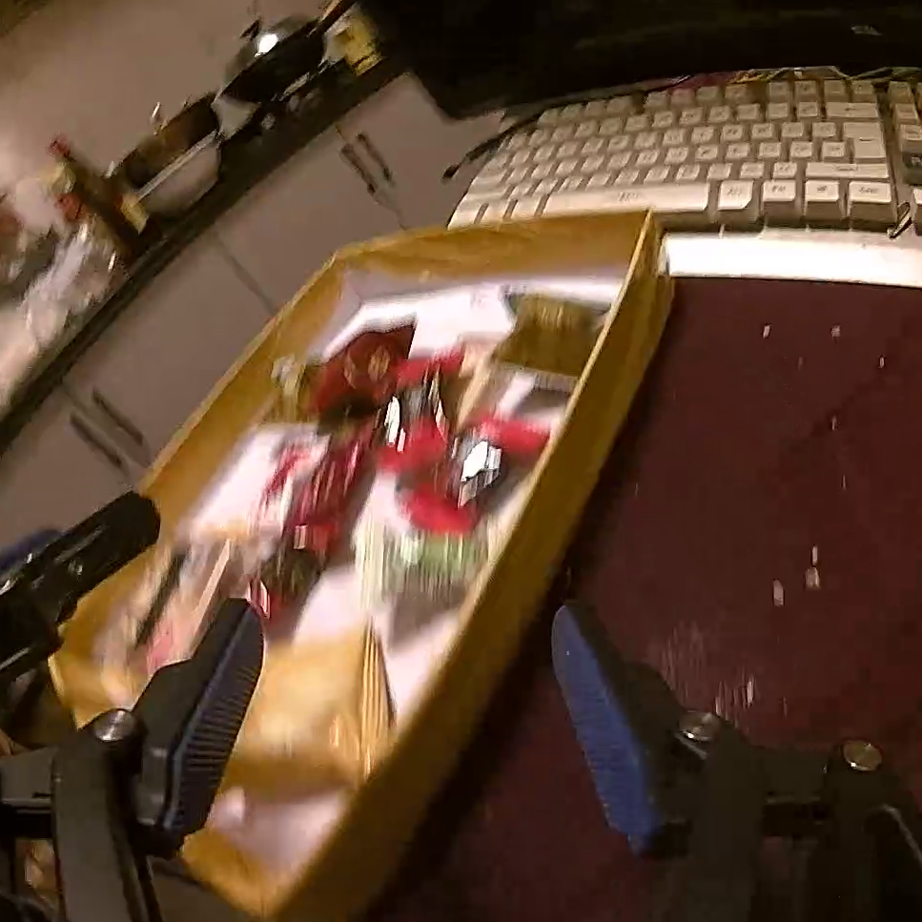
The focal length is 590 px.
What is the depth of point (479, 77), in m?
0.40
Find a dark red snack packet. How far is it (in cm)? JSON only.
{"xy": [357, 382], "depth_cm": 28.9}
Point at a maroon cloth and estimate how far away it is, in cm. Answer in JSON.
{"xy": [770, 391], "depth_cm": 19.3}
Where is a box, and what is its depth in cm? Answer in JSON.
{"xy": [346, 869], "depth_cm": 13.2}
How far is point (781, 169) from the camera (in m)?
0.23
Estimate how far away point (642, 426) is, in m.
0.22
